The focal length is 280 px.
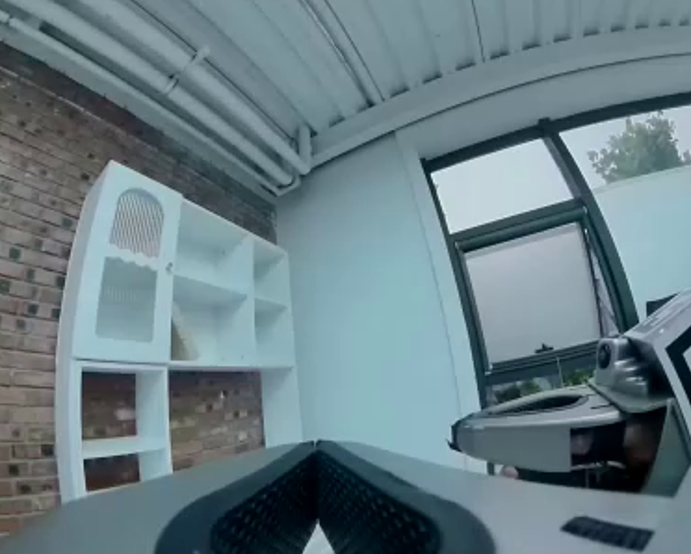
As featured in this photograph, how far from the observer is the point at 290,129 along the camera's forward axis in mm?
1982

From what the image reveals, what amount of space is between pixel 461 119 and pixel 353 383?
6.100 feet

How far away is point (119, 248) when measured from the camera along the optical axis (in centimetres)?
72.6

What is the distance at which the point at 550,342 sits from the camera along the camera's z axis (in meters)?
1.476

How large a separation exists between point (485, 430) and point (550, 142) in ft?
7.604

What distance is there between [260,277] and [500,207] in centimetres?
161.2

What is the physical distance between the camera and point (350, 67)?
1639 mm

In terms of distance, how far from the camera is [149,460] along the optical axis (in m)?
0.703

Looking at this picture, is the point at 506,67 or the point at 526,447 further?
the point at 506,67

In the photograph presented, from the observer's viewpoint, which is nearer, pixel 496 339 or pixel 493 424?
pixel 493 424

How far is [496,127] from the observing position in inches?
71.77

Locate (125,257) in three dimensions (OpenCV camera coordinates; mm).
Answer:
(-687, -74, 734)

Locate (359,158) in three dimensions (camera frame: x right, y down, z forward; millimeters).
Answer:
(108, -863, 1988)

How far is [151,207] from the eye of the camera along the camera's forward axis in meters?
0.868

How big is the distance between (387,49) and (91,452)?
2.378m

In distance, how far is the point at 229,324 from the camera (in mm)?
1241

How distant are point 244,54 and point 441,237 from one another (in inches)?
62.97

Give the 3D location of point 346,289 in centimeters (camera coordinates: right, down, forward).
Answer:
(0.7, 7.4, 171.9)

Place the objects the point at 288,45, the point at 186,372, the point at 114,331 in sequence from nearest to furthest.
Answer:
the point at 114,331 < the point at 186,372 < the point at 288,45

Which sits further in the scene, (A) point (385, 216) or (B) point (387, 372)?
(A) point (385, 216)

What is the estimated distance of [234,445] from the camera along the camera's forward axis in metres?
1.243

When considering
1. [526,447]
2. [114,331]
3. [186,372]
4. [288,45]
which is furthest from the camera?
[288,45]

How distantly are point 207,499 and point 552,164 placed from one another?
7.724 feet
